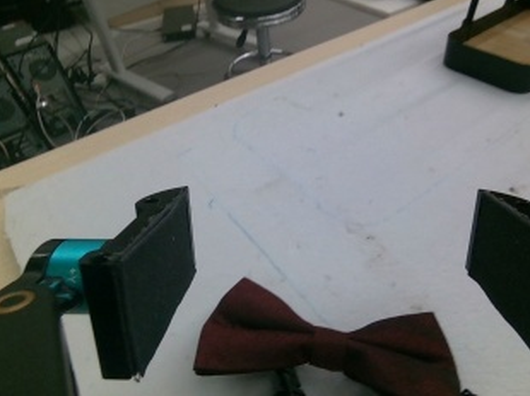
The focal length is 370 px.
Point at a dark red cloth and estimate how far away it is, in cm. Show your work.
Position in the image: (394, 355)
Opposite edges: (203, 324), (448, 350)
Size in pixels = sqrt((448 - 203)**2 + (350 - 324)**2) = 246 px
Physical size ~ 12.1 cm
Distance from the camera = focal length * physical size / size in pixels = 370 * 12.1 / 246 = 18.2 cm
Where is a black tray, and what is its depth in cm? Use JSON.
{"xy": [517, 75], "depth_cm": 34.4}
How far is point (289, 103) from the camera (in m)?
0.36
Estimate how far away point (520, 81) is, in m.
0.34
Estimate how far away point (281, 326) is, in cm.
17.7
